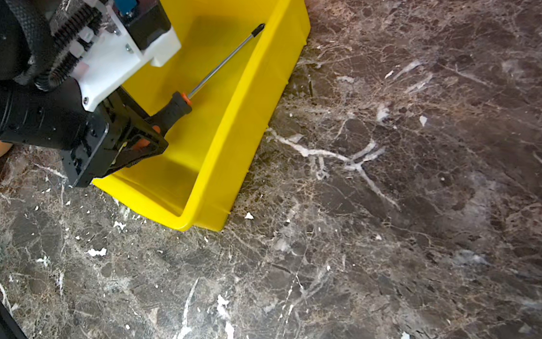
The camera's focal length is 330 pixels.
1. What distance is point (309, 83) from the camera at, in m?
about 0.340 metres
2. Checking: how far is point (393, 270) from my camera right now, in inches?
about 10.6 inches
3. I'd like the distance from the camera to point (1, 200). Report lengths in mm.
about 457 millimetres
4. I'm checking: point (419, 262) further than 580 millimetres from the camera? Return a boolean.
false
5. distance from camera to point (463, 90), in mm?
about 294 millimetres
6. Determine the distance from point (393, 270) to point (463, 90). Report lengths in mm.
about 144 millimetres
